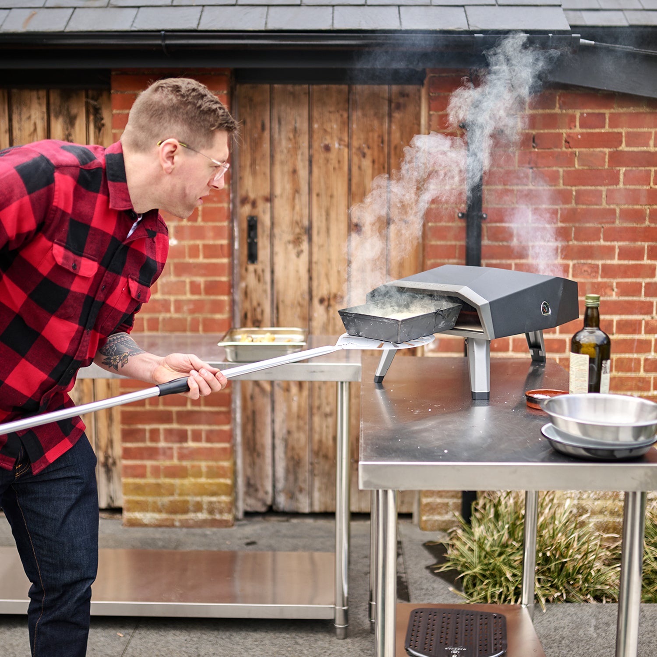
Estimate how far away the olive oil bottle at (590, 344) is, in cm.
241.0
